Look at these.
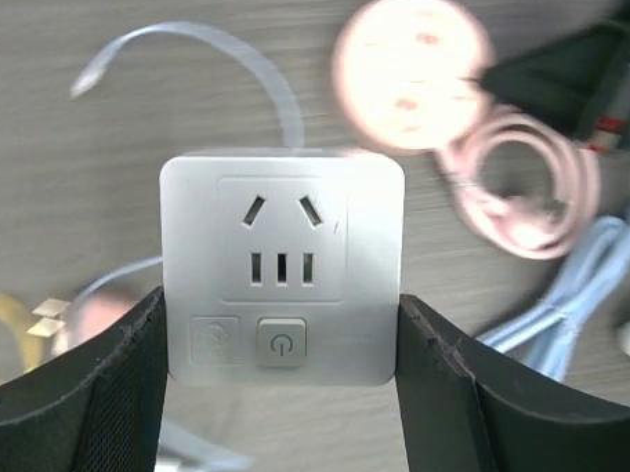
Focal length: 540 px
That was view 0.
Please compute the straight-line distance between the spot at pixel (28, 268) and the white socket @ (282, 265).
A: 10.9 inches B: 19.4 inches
A
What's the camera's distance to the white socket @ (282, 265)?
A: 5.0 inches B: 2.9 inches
A
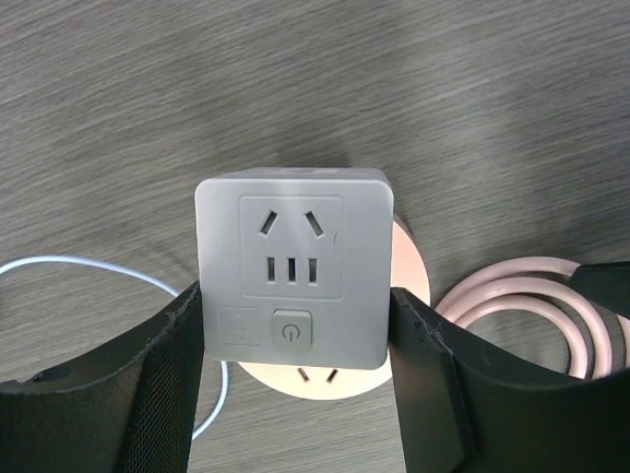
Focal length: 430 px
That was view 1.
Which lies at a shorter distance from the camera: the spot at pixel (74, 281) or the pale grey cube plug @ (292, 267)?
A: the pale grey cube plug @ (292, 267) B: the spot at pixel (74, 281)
A
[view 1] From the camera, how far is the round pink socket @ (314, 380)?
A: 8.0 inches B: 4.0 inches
A
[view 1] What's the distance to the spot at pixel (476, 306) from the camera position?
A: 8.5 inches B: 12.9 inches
A
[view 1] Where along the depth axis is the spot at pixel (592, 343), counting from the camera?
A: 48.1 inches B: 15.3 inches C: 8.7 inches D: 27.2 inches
C
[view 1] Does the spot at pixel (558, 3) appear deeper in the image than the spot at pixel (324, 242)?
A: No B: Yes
B
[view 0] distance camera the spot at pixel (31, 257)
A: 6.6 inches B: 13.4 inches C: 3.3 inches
B
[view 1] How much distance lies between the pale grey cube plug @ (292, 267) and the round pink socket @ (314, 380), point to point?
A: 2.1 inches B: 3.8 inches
B
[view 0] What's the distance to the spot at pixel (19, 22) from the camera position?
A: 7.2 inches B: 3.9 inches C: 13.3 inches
C
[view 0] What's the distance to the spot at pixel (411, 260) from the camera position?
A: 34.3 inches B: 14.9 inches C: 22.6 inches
B
